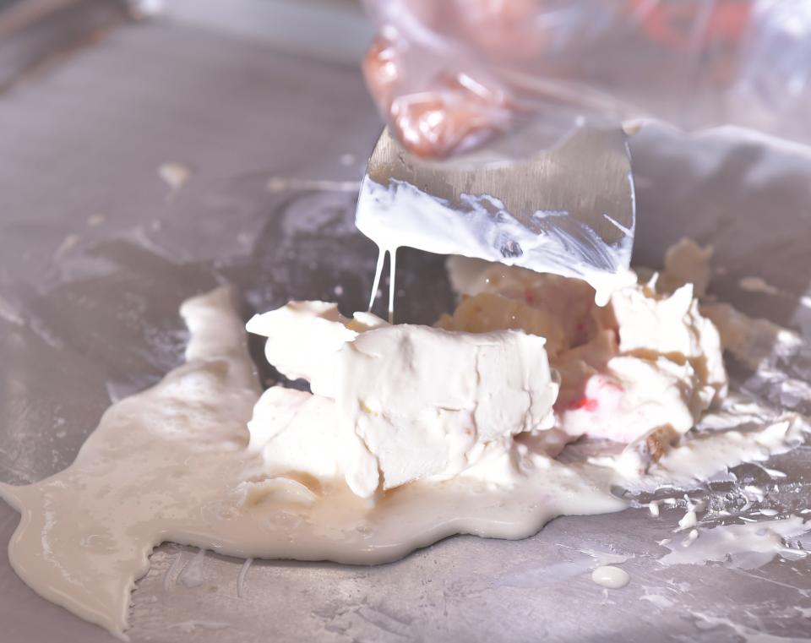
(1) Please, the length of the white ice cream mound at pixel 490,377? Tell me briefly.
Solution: Best guess, 16.3 cm.
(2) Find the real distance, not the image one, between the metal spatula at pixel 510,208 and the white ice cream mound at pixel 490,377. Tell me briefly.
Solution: Roughly 6.3 cm in a straight line.
